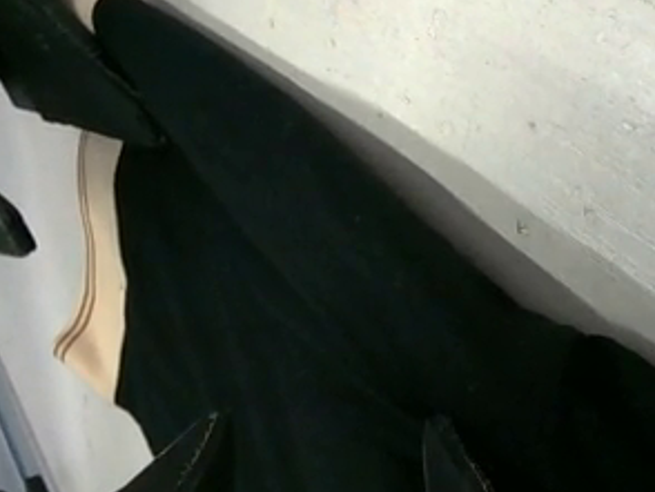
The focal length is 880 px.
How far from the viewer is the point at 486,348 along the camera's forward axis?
0.128 meters

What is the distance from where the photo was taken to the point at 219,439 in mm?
126

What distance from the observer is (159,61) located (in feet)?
0.671

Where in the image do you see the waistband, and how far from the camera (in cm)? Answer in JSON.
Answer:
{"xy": [92, 270], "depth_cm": 29.8}

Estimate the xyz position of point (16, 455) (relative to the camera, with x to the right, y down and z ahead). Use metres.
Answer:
(-0.227, 0.153, 0.637)

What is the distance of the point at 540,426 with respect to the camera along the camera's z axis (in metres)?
0.119

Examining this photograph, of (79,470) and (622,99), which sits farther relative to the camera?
(79,470)

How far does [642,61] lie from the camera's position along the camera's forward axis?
10.3cm

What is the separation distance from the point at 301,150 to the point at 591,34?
0.067m

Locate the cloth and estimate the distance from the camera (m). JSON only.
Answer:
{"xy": [344, 315], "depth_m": 0.163}

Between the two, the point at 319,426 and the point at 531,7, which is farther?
the point at 319,426

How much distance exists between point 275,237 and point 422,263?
0.149ft

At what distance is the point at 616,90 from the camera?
0.108 meters

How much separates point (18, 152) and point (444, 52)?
0.333m

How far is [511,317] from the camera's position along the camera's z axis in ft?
0.420

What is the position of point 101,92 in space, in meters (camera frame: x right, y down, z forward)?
(-0.059, -0.040, 0.232)

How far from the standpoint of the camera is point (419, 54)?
0.459ft

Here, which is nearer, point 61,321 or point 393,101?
point 393,101

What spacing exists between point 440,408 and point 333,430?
4.6 centimetres
